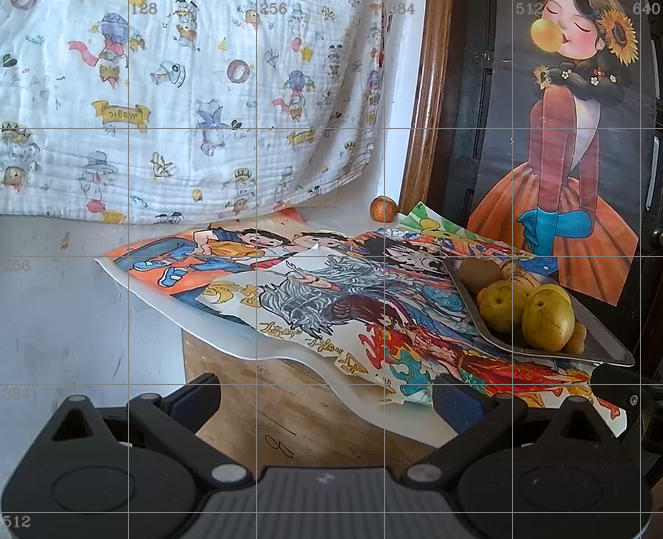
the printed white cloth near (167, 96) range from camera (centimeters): 30.9
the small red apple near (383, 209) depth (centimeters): 78.4
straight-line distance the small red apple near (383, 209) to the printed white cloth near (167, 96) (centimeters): 56.8
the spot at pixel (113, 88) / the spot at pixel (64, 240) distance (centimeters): 17.1
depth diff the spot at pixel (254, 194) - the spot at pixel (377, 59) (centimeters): -17.4
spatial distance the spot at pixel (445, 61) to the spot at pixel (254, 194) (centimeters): 66.8
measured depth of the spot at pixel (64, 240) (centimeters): 27.6
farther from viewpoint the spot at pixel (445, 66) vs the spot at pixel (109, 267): spot at pixel (445, 66)
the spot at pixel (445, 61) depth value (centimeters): 73.1
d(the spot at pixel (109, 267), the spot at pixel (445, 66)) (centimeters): 88.0
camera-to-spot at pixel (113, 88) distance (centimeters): 25.2
